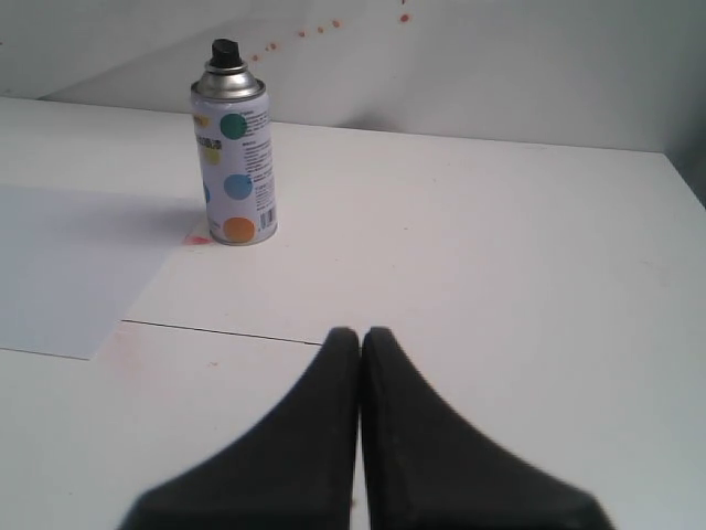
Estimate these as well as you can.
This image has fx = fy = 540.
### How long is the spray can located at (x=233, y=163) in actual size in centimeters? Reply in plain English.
The actual length of the spray can located at (x=233, y=163) is close to 17.0 cm.

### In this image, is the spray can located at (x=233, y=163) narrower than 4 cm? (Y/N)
N

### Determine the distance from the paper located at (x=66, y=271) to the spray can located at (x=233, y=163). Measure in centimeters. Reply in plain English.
Straight-line distance, the paper located at (x=66, y=271) to the spray can located at (x=233, y=163): 16.1 cm.

